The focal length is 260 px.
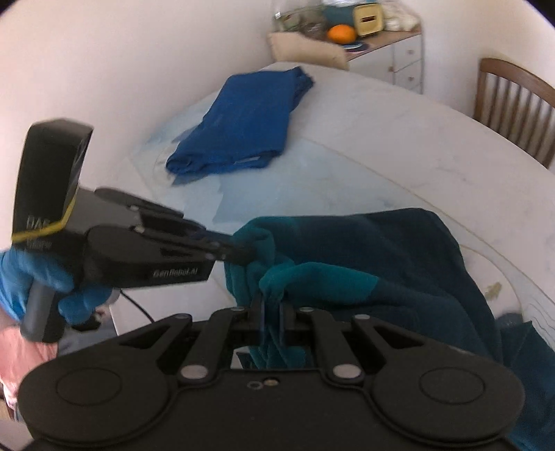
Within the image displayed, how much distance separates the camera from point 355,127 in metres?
0.466

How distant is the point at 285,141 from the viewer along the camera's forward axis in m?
0.482

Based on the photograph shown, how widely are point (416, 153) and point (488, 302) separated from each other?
280mm

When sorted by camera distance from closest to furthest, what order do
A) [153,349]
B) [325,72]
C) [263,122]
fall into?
[153,349] < [263,122] < [325,72]

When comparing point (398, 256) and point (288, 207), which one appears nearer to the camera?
point (398, 256)

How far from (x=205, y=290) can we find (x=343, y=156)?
319 mm

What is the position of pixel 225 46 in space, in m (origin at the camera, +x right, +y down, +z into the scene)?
(-0.176, -0.663, 0.700)

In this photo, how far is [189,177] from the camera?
50.9 centimetres

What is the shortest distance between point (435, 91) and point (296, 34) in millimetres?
743

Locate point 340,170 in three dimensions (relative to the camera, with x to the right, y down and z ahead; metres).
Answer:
(0.108, -0.116, 0.415)

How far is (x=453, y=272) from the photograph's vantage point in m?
0.267

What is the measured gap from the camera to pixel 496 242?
27.7 centimetres

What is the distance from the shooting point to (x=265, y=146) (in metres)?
0.478

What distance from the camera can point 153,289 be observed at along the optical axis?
38.4 centimetres

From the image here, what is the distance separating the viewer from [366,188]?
382 millimetres

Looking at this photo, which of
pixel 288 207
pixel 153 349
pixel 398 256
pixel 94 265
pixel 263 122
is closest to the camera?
pixel 153 349

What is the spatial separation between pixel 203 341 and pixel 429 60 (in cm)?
133.5

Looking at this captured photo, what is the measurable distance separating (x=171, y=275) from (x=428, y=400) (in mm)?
174

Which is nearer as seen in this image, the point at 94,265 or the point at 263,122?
the point at 94,265

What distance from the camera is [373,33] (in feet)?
2.322

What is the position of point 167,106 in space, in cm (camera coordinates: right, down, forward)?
(-36.3, -44.4, 73.2)

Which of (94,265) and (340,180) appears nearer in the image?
(94,265)

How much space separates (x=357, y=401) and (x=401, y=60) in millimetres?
1133
